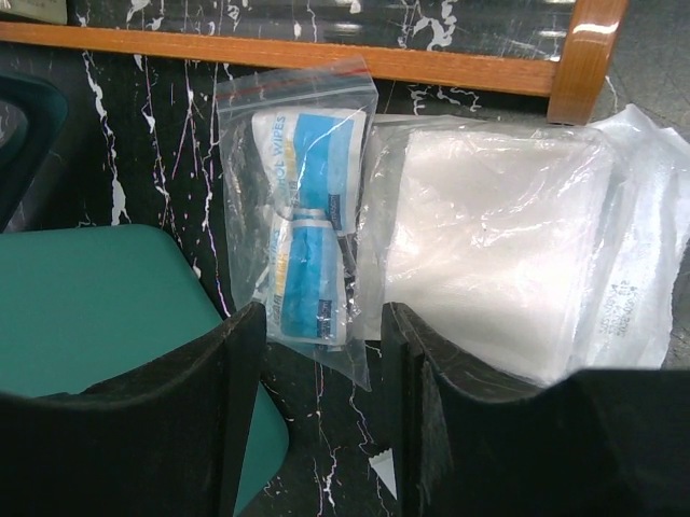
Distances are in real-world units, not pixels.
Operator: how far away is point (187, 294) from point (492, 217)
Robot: 14.8 centimetres
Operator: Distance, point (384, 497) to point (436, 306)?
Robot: 10.7 centimetres
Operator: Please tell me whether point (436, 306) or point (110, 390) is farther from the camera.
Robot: point (436, 306)
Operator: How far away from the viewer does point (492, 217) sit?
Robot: 13.3 centimetres
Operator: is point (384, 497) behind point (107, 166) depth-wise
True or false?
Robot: false
